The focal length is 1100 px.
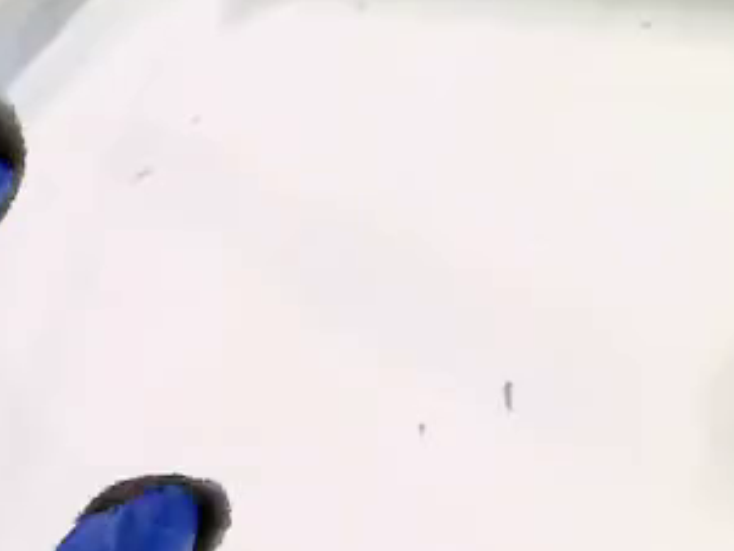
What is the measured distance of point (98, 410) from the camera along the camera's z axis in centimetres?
38.6

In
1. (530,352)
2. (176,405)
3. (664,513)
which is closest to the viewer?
(664,513)

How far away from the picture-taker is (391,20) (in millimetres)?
459

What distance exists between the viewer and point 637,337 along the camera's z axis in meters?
0.262

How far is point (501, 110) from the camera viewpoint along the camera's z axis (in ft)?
1.193

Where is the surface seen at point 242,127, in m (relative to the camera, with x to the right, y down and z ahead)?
(-0.054, -0.063, 0.478)

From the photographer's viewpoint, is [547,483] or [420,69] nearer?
[547,483]

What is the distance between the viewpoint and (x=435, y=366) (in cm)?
29.5

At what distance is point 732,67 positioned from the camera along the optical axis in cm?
31.2

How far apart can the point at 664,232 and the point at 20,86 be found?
566 mm

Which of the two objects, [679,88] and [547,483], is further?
[679,88]

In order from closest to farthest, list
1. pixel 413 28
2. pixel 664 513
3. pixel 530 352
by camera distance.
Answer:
pixel 664 513 < pixel 530 352 < pixel 413 28

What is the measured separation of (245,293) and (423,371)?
105 millimetres

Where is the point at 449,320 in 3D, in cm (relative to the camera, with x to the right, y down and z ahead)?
(2.3, 1.2, 30.5)

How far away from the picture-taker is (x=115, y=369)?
1.314 feet

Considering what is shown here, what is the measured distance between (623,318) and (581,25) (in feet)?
0.448

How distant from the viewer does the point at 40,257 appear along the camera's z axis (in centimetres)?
51.7

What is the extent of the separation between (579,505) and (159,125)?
356mm

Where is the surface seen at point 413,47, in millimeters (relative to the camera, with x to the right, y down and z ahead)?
(17, -86, 433)

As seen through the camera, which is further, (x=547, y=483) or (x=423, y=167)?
(x=423, y=167)

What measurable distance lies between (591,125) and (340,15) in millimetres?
196

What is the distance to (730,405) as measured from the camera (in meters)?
0.234

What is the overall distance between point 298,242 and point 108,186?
7.01 inches
